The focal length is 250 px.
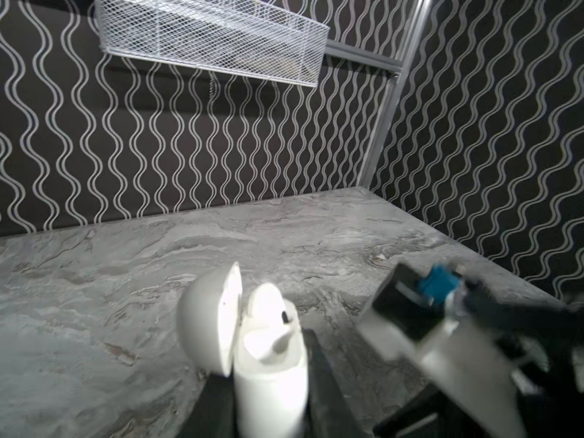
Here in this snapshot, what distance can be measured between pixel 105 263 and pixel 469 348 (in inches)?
19.42

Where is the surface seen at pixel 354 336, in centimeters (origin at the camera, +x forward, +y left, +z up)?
(40.0, -9.4, -17.0)

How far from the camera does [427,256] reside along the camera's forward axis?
640mm

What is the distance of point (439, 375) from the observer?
0.149 metres

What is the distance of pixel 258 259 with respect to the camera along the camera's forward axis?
0.499 metres

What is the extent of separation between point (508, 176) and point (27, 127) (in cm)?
104.7

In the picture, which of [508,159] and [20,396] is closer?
[20,396]

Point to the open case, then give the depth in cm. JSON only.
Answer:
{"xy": [255, 348], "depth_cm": 7.0}

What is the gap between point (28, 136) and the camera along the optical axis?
0.386 m

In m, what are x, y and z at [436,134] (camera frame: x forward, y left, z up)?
(0.786, -0.446, 0.249)

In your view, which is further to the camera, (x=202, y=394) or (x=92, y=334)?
(x=92, y=334)

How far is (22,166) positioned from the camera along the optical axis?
39.8 centimetres

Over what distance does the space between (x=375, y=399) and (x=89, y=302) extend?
41.3 centimetres

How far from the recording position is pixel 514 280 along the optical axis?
62.7cm

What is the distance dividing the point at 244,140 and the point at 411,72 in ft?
1.993

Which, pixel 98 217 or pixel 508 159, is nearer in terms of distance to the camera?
pixel 98 217

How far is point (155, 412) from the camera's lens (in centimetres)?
26.4

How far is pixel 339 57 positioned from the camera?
2.178 ft
